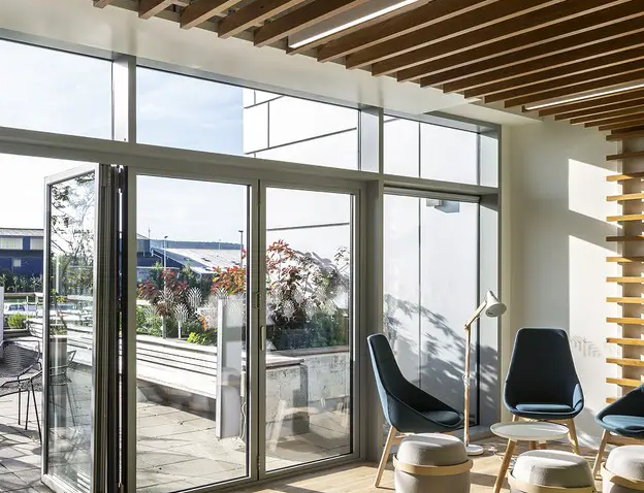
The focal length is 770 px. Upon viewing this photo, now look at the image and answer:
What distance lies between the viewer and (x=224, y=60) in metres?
4.42

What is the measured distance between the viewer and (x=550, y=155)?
6.57 metres

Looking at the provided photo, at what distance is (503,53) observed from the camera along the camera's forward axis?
3.91 m

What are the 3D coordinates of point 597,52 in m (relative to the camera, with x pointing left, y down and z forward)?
(-1.41, -1.00, 3.91)

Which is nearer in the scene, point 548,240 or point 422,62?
point 422,62

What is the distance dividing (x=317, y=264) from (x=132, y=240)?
4.91ft

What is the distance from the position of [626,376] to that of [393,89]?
2.99 meters

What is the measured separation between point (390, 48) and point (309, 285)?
2138 millimetres

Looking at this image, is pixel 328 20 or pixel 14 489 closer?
pixel 328 20

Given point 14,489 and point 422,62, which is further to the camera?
point 14,489

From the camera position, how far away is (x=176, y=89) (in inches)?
194

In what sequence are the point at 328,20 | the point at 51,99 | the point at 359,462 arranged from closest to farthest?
the point at 328,20
the point at 51,99
the point at 359,462

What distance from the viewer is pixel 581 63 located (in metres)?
4.16

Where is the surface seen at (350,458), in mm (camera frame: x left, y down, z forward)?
(-217, 1614, 5807)

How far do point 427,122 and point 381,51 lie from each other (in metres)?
2.48

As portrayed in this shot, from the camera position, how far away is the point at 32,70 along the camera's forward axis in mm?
4382

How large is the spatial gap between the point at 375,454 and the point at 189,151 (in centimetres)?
271

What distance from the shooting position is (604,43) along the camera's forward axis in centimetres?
384

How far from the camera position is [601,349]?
621 cm

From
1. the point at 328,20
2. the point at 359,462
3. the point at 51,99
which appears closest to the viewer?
the point at 328,20

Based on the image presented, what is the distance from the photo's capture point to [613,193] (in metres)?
6.17

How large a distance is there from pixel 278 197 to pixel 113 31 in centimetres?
182

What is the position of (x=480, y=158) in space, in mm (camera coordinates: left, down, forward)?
(-1402, -779, 6762)
